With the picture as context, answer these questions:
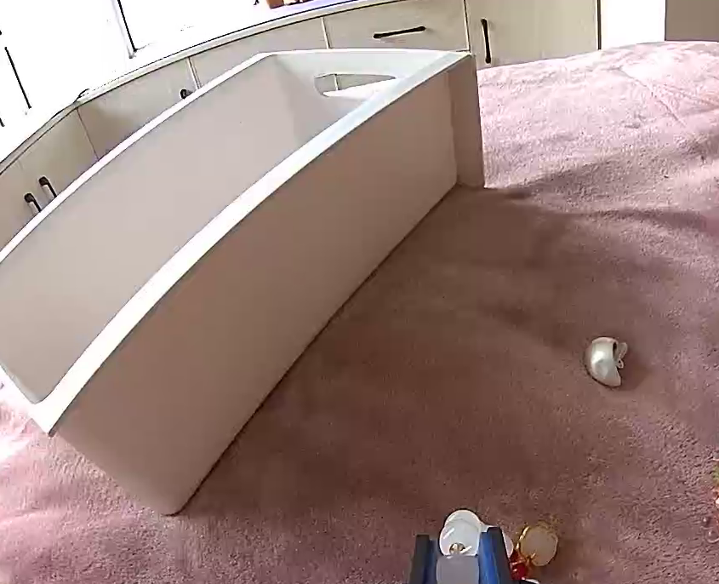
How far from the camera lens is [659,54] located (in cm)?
44.5

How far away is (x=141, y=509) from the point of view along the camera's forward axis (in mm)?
225

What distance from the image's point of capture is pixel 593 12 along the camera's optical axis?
3.975ft

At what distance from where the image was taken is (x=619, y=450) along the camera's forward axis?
0.19 meters

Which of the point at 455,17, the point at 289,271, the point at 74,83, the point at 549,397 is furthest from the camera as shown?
the point at 74,83

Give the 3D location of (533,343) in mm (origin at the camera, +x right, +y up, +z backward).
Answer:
(83, -23, -239)

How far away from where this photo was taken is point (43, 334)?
0.952ft

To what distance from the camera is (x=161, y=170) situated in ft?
1.12

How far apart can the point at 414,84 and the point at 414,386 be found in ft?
0.52

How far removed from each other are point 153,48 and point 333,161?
177.9cm

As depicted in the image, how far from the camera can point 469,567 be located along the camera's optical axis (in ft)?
0.34

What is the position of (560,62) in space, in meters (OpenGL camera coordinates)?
(0.196, 0.255, -0.492)

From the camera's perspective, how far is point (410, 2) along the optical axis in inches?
47.76

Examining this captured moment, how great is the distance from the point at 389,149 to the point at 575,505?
0.640ft

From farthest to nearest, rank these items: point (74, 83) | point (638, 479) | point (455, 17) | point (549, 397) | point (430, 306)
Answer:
point (74, 83) > point (455, 17) > point (430, 306) > point (549, 397) > point (638, 479)

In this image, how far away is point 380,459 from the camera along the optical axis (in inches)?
8.35

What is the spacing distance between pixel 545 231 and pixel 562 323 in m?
0.08

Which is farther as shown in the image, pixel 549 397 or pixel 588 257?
pixel 588 257

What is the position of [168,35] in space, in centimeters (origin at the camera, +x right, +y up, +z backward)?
(-76.0, 102.7, -177.1)

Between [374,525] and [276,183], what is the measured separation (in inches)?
5.65

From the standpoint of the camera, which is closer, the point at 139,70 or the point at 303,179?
the point at 303,179

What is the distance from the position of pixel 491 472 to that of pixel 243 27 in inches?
54.14

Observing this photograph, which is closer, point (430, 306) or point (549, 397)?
point (549, 397)
